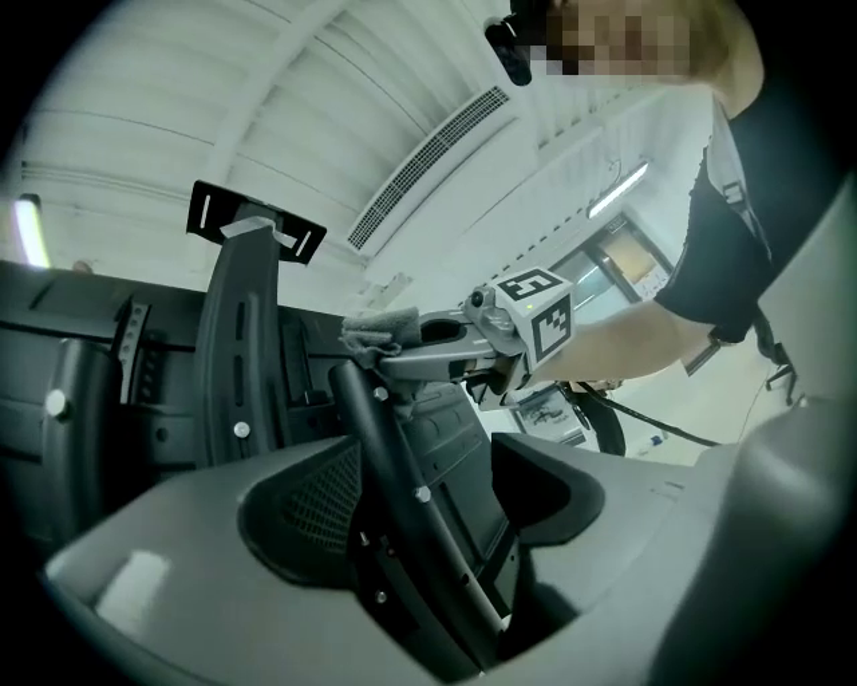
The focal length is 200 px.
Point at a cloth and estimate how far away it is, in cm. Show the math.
Pixel: (384, 334)
Endpoints: (345, 346), (419, 333)
Size in the image = √((419 - 345)² + (346 - 333)²) = 75 px
Actual size ≈ 6.5 cm
Depth = focal length · actual size / size in the image = 200 · 6.5 / 75 = 17.3 cm
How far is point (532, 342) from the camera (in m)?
0.161
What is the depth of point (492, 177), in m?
1.190
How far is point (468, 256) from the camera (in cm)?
245.1
